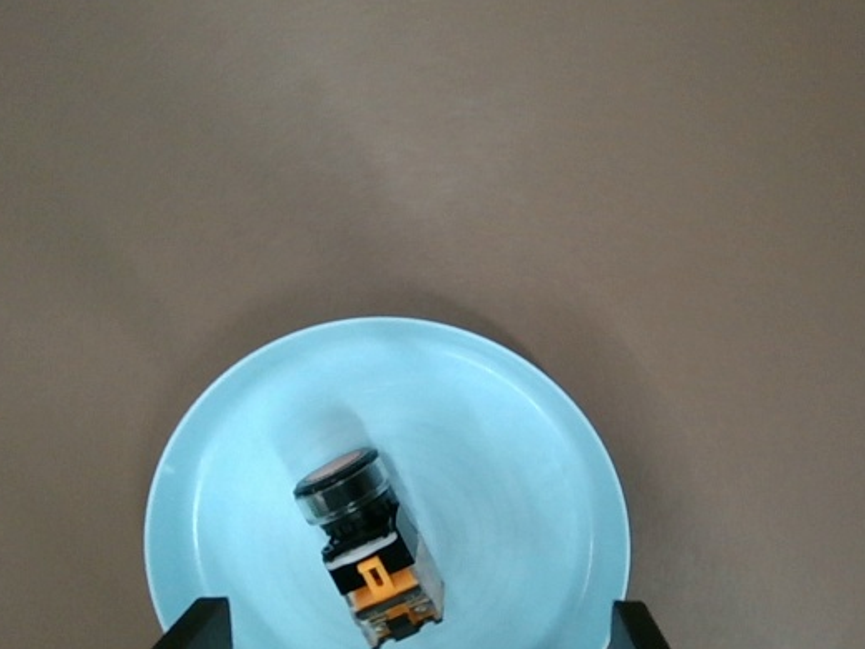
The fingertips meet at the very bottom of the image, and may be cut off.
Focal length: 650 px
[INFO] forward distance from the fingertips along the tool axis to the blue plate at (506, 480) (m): 0.096
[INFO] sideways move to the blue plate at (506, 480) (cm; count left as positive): -2.8
